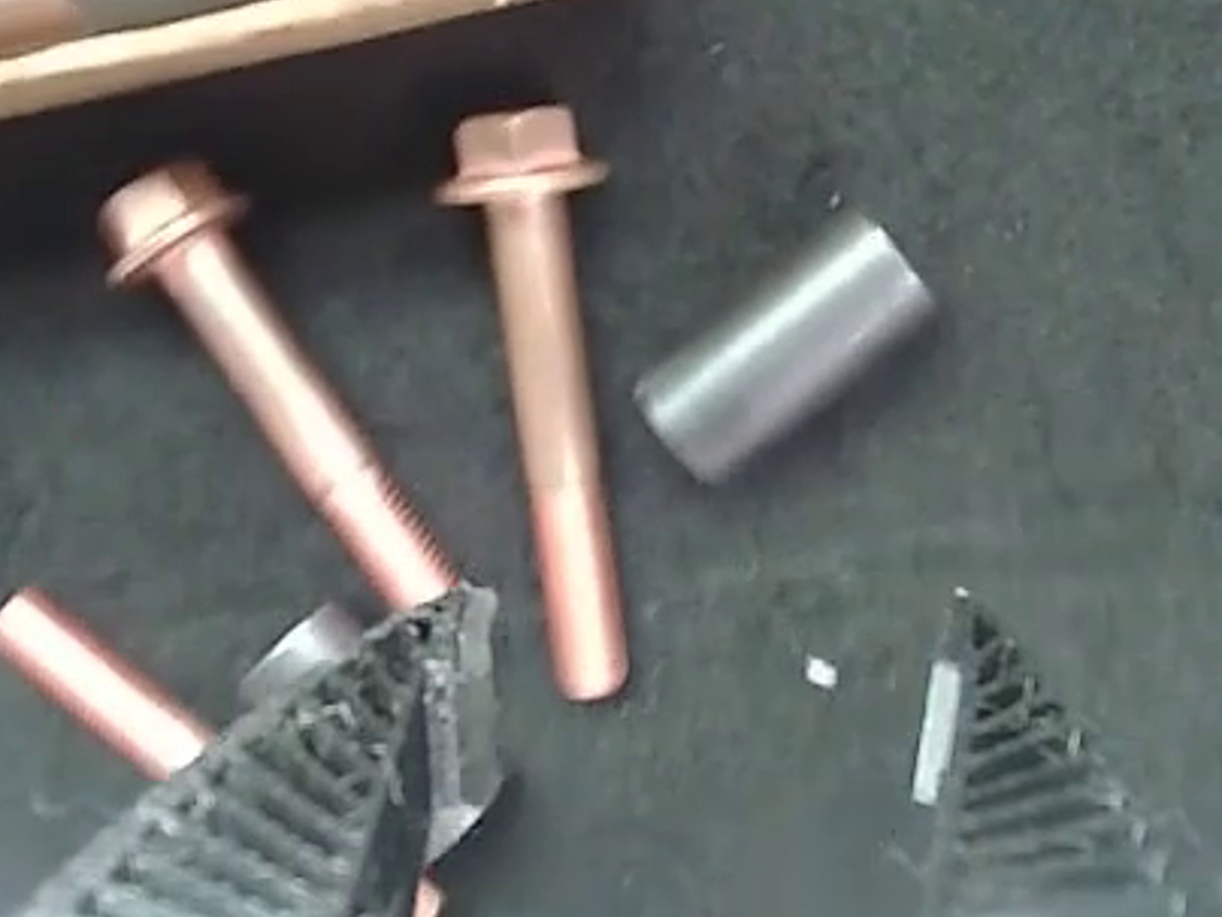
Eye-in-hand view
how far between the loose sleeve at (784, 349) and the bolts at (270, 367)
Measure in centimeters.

6.4

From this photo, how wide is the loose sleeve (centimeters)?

1.6

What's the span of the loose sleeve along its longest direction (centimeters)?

3.6

